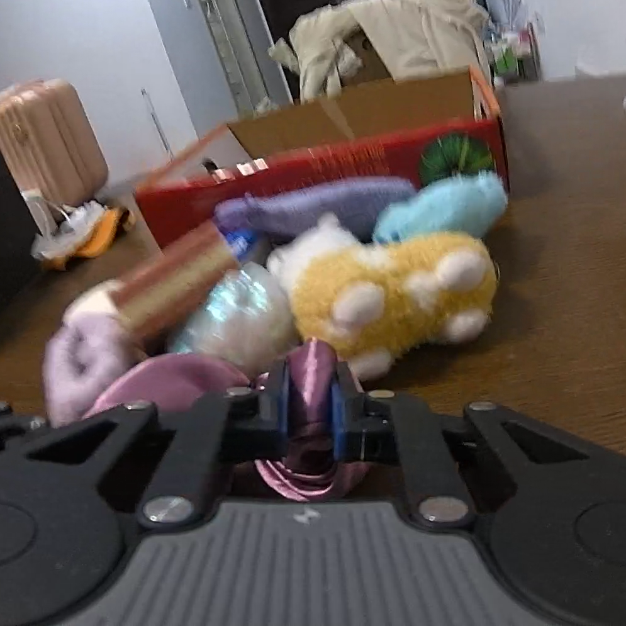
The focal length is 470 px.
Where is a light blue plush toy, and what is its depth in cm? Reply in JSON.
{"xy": [465, 204], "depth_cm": 24.0}
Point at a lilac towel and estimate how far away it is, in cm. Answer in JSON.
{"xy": [357, 201], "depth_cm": 28.6}
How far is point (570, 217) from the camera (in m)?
0.294
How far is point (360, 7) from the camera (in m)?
1.077
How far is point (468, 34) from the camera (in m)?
1.005
